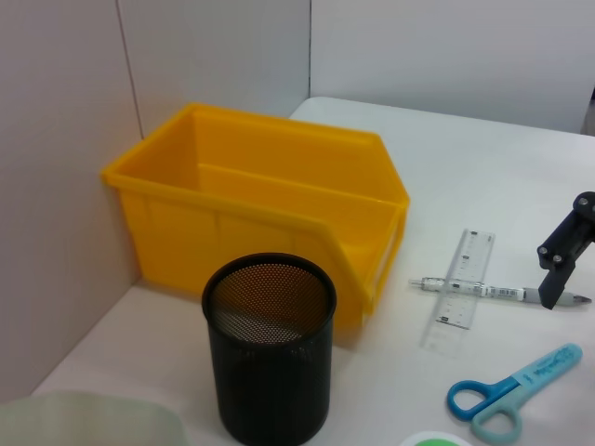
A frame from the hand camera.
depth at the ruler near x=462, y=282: 19.6 inches
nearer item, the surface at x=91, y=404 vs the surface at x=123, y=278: the surface at x=91, y=404
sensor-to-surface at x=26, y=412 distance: 13.6 inches
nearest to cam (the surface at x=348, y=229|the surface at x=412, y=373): the surface at x=412, y=373
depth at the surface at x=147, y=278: 20.0 inches
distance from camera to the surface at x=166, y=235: 18.0 inches
